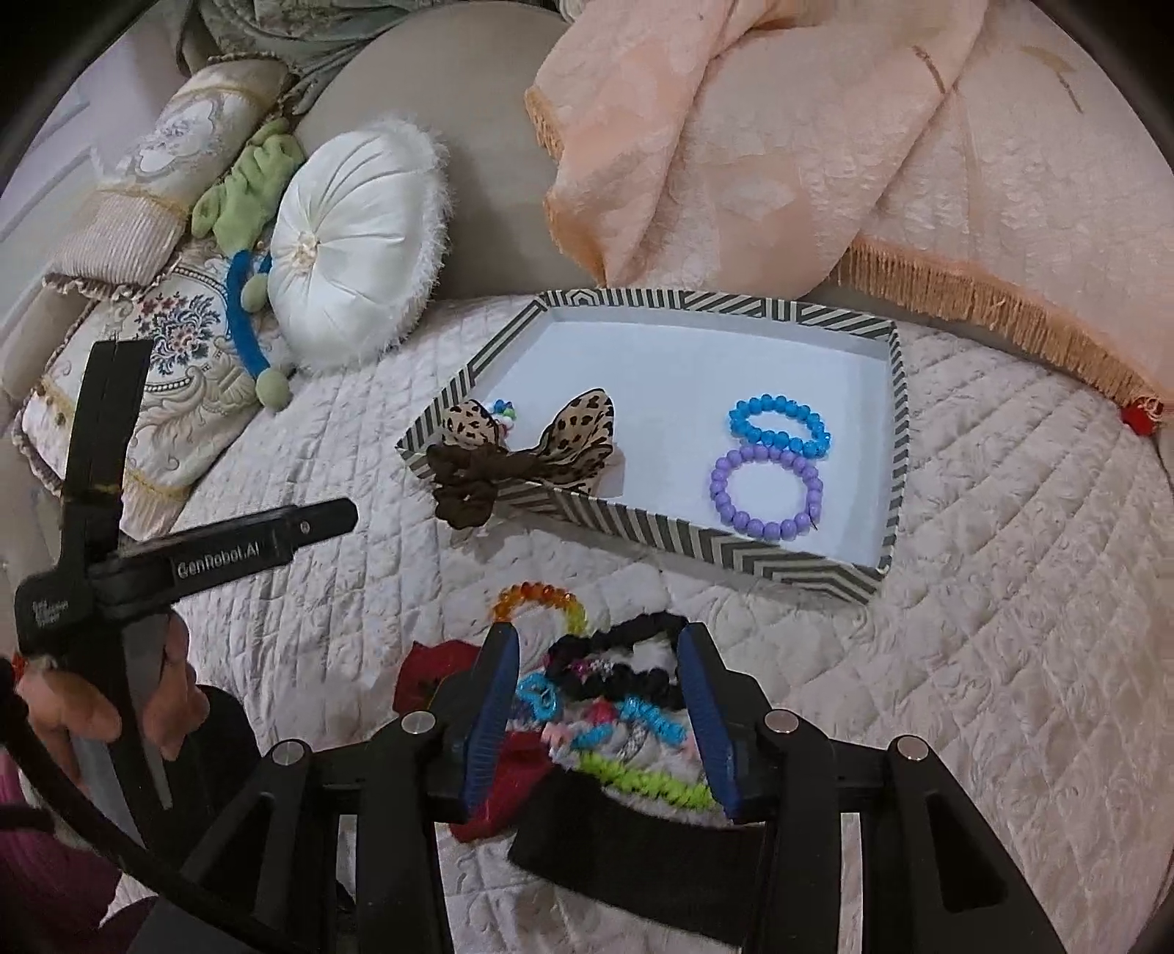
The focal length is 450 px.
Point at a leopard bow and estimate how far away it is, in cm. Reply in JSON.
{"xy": [470, 461], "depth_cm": 26.4}
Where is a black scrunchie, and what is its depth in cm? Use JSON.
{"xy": [654, 687], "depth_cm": 18.3}
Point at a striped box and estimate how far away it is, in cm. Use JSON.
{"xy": [853, 581], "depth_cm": 18.3}
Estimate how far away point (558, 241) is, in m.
0.41
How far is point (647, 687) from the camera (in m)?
0.18
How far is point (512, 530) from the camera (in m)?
0.29
